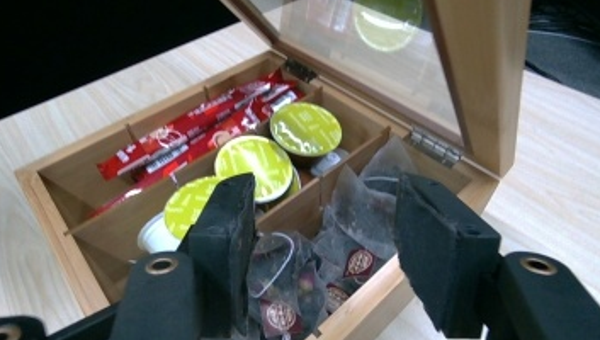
The estimated distance from the tea bags at (333,254) to pixel (247,16) is 19.2 centimetres.
The depth at the tea bags at (333,254) is 23.3 centimetres.
The camera sees pixel (315,172) at a depth of 27.8 centimetres.
Looking through the camera, pixel (247,16) is about 28.8 centimetres away.
The depth at pixel (493,320) is 6.7 centimetres.
The camera sees pixel (577,189) at a depth of 32.1 centimetres.
Along the camera's viewing axis, pixel (130,218) is 23.7 centimetres out.
Between pixel (493,320) and pixel (315,172), the distance is 21.3 centimetres.
